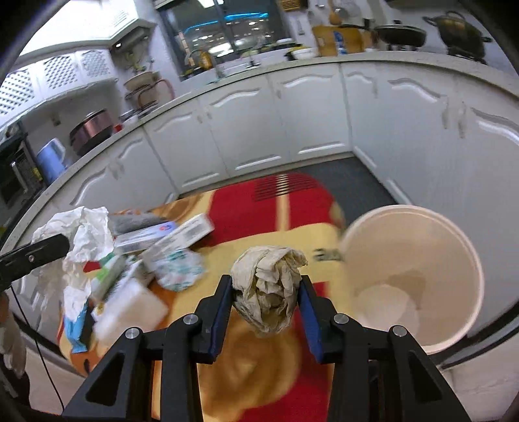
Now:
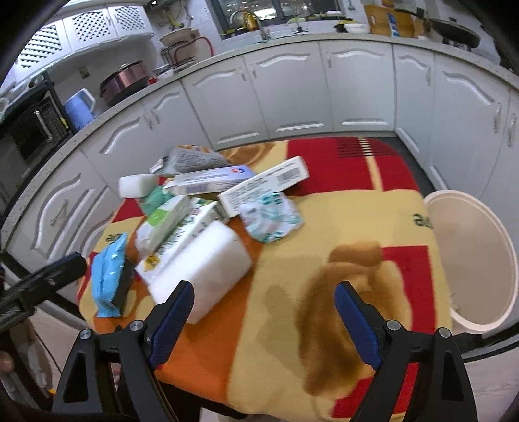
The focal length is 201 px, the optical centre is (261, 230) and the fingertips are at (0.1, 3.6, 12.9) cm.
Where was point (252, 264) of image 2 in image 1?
[168, 309]
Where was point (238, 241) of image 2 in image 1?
[149, 294]
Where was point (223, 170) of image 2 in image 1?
[154, 228]
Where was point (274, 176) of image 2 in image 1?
[182, 234]
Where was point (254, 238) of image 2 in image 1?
[166, 288]
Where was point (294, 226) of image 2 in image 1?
[197, 276]
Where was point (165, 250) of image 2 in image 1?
[108, 299]
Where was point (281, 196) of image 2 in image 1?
[186, 251]
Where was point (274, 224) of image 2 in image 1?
[181, 276]
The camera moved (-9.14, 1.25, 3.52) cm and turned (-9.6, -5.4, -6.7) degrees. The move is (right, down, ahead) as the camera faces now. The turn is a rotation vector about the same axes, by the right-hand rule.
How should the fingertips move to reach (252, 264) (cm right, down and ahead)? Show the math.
Same point in image 1: (168, 309)
Lens distortion: too large to triangulate
Depth by eye ~ 20.1 cm
Right of the camera = (x - centre x) * depth / focal length = (252 - 261) * 20.1 / 201 = -0.9 cm
Down from the camera = (y - centre y) * depth / focal length = (264 - 230) * 20.1 / 201 = 3.4 cm
Offset = (right, down, depth) - fingertips = (-0.9, 3.4, 20.1) - (0.1, 3.6, 12.9) = (-1.0, -0.2, 7.2) cm
Between the fingers? no
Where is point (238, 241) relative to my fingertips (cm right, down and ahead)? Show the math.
Same point in image 1: (149, 294)
Lens distortion: too large to triangulate
Depth by eye ~ 16.4 cm
Right of the camera = (x - centre x) * depth / focal length = (238 - 261) * 16.4 / 201 = -1.9 cm
Down from the camera = (y - centre y) * depth / focal length = (241 - 230) * 16.4 / 201 = 0.9 cm
Offset = (right, down, depth) - fingertips = (-1.9, 0.9, 16.4) - (0.1, 3.6, 12.9) = (-2.0, -2.7, 3.5) cm
Between the fingers? no
